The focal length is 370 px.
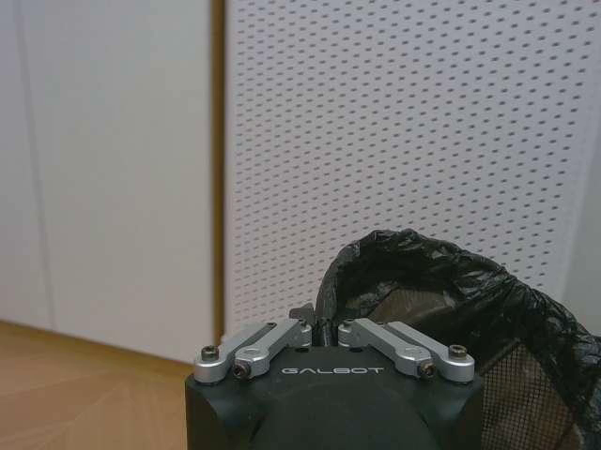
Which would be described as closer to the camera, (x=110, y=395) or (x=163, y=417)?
(x=163, y=417)

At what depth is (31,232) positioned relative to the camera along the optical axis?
0.855 metres

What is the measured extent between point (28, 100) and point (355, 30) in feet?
2.264

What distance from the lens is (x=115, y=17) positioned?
68.0 centimetres

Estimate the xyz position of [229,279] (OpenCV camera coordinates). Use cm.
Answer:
(-14.8, 10.0, 76.0)

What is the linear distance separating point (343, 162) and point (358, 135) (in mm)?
52

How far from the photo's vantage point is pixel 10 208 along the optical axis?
85.7cm

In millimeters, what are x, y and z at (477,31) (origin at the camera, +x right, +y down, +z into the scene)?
(261, -298, 543)

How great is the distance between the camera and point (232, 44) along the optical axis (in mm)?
656

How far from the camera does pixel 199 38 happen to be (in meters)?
0.650

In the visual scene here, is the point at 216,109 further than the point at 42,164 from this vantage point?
No

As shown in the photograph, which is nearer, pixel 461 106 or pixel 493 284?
pixel 493 284

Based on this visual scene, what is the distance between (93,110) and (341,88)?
50.0cm

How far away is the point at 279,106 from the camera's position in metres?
0.654

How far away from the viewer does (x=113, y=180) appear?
76.3 centimetres

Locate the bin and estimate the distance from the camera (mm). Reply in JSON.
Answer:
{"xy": [442, 292], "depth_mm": 291}

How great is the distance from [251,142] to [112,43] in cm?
32.8

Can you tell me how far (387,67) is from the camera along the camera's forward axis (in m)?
0.591
